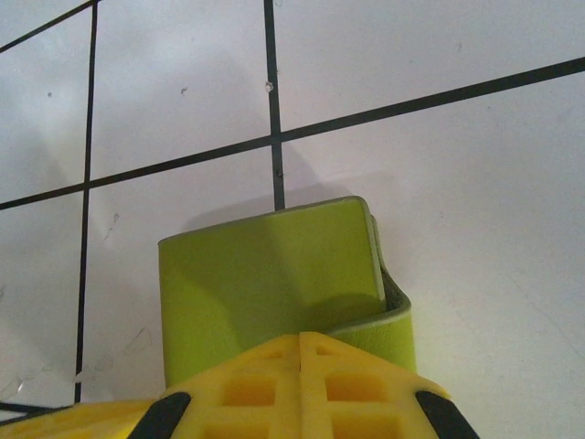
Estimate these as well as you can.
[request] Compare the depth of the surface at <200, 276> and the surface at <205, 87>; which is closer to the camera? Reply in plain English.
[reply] In the depth comparison of the surface at <200, 276> and the surface at <205, 87>, the closer one is the surface at <200, 276>.
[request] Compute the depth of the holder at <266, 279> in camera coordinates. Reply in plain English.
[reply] The camera sees the holder at <266, 279> at a depth of 9.9 cm.
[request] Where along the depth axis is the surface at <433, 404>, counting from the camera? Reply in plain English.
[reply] The range from the camera to the surface at <433, 404> is 5.9 cm.
